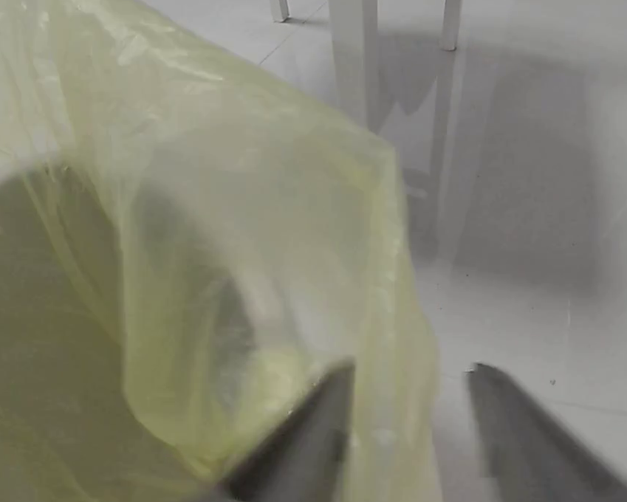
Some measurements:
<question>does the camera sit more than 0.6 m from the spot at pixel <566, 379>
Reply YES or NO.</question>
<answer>NO</answer>
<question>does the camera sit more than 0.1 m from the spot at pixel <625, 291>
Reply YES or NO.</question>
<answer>YES</answer>
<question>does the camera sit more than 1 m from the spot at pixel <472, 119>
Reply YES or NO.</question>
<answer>NO</answer>
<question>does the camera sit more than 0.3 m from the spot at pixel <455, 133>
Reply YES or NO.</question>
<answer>YES</answer>
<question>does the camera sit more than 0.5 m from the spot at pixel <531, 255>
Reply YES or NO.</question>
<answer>NO</answer>
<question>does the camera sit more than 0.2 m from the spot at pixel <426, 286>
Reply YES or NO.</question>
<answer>YES</answer>
